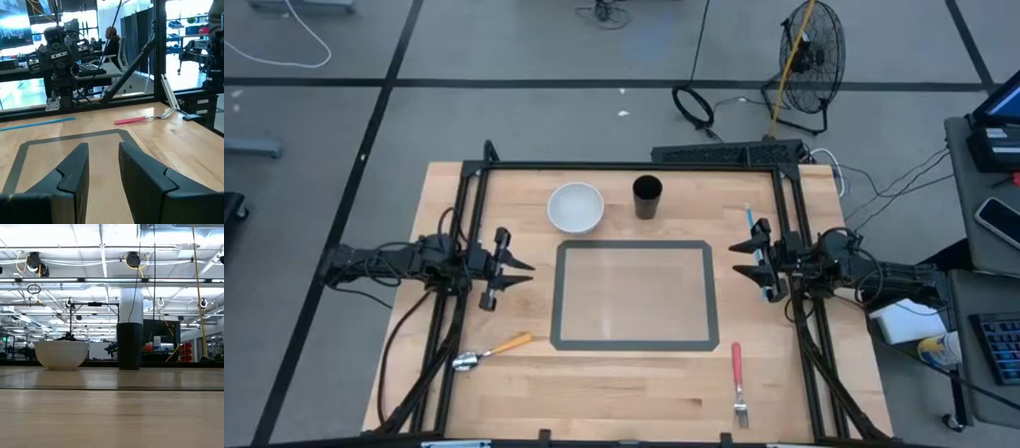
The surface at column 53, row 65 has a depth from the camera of 56 centimetres.
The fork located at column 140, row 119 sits 65 centimetres from the camera.
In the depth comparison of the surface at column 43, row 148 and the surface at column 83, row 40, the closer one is the surface at column 43, row 148.
